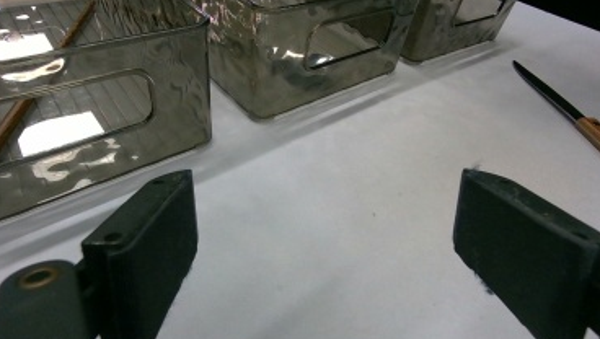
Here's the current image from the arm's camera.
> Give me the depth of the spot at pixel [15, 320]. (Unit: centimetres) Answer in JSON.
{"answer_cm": 5}
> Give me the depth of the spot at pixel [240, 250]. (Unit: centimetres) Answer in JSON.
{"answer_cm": 17}
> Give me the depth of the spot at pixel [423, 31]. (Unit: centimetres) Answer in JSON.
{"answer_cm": 30}
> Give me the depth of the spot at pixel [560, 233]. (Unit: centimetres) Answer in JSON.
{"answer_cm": 7}
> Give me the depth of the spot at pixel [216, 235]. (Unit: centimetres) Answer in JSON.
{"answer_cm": 17}
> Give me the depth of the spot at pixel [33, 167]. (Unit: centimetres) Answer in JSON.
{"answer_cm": 16}
